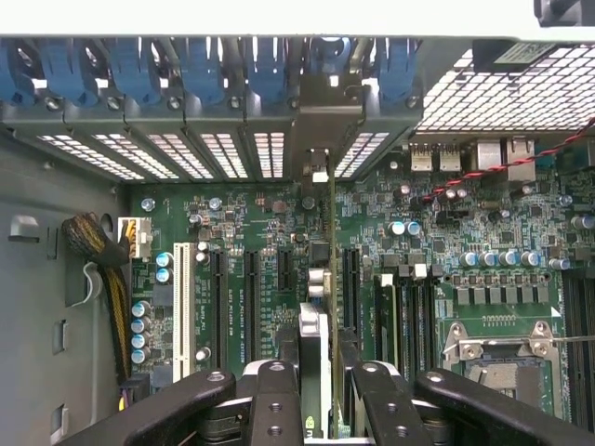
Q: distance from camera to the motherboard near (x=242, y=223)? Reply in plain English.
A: About 23.4 centimeters.
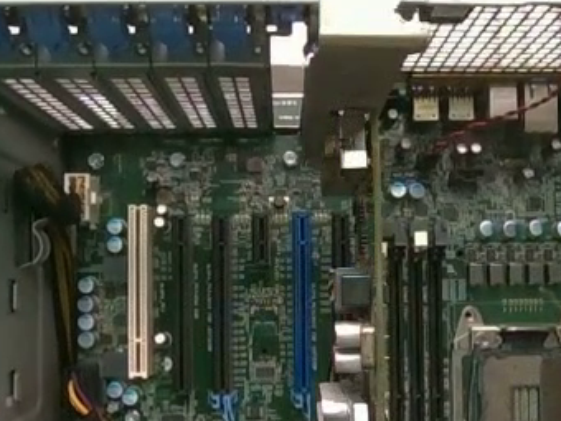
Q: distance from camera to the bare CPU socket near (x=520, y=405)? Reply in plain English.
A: About 32.7 centimeters.
